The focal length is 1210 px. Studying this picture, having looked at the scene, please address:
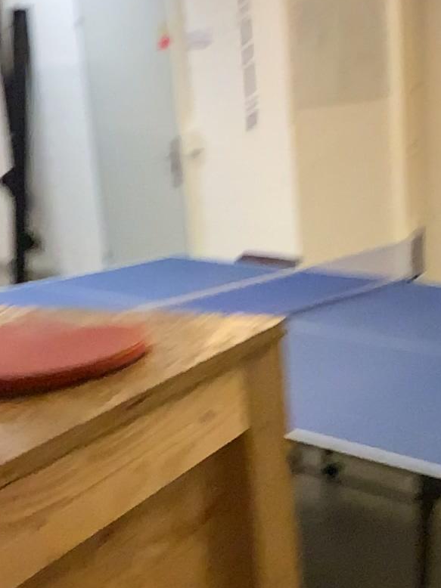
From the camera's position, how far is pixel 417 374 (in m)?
3.01

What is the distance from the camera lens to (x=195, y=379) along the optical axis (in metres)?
0.80

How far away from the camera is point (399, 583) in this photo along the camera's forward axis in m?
3.55

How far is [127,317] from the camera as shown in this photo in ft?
2.89

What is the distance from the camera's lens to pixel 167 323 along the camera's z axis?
86cm

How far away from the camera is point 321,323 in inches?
137

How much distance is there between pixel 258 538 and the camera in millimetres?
905

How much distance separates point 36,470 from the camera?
68cm
